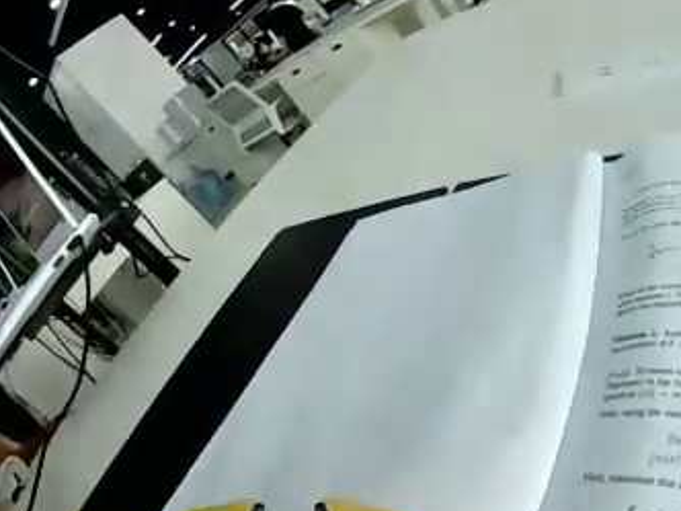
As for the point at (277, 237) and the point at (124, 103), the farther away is the point at (124, 103).
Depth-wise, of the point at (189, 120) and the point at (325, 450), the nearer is the point at (325, 450).
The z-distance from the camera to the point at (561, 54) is 0.35 meters.
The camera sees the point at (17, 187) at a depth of 0.43 meters.
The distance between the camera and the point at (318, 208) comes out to 0.40 meters.
